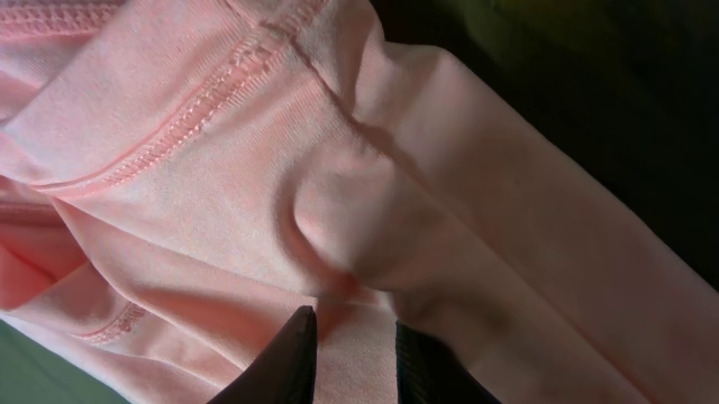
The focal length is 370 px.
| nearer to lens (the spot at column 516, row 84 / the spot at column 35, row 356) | the spot at column 516, row 84 |
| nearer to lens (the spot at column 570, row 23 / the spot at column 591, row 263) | the spot at column 570, row 23 |
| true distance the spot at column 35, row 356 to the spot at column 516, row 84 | 25 centimeters |
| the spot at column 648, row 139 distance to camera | 7 centimeters |
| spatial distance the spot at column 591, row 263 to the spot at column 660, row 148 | 3 centimeters |
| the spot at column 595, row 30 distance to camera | 7 centimeters |
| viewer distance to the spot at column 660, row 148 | 7 centimeters |
